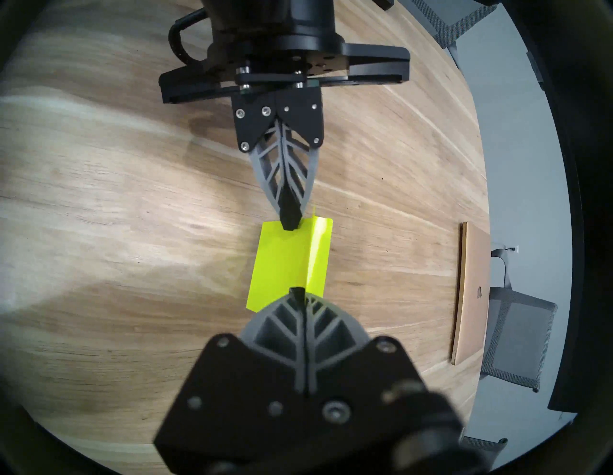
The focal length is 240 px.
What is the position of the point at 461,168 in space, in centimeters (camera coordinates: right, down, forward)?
(36.0, -14.5, 49.2)

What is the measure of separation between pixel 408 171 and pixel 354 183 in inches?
5.18

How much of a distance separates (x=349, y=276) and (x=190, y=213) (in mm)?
188

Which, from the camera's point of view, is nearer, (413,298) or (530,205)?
(413,298)

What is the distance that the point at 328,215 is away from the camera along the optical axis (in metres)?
0.27

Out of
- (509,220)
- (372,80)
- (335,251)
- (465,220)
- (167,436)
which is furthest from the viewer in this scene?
(509,220)

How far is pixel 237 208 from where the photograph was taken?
207 mm

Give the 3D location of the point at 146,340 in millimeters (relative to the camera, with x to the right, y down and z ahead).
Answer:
(-120, 83, 160)

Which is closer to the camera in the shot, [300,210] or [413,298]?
[300,210]

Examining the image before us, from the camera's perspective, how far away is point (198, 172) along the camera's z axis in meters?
0.19

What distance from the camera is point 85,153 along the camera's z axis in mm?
142

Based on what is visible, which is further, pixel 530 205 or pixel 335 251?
pixel 530 205

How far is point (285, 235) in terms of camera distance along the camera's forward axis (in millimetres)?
183

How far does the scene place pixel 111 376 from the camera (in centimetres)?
14.3

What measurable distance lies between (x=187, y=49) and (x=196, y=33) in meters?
0.02

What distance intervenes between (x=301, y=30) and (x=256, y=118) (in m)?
0.05

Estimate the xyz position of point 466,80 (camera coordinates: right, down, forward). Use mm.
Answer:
(1699, -1580, 2055)

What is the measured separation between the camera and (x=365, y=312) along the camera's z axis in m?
0.29

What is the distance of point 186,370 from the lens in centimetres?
17.5

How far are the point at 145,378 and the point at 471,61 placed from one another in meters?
3.22

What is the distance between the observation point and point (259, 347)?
0.227 feet

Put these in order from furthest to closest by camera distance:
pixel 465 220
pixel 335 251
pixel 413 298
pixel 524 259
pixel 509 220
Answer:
pixel 509 220
pixel 524 259
pixel 465 220
pixel 413 298
pixel 335 251
